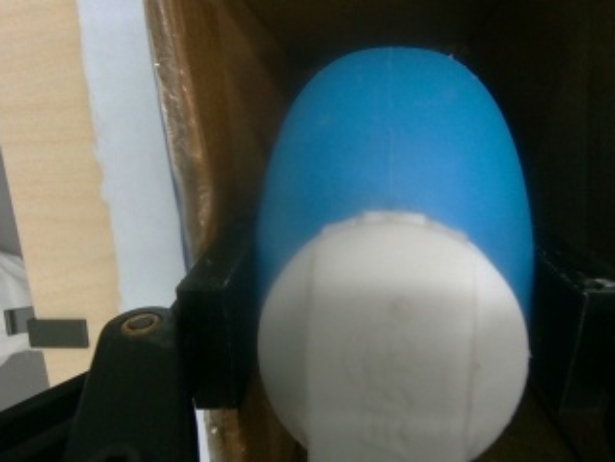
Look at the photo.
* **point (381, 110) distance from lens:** 75 mm.
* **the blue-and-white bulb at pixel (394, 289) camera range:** 57 mm.
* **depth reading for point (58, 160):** 289 mm.
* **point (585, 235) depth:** 92 mm.
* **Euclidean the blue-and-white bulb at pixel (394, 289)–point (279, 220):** 29 mm.
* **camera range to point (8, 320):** 342 mm.
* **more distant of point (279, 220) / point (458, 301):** Point (279, 220).
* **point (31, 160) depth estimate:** 294 mm.
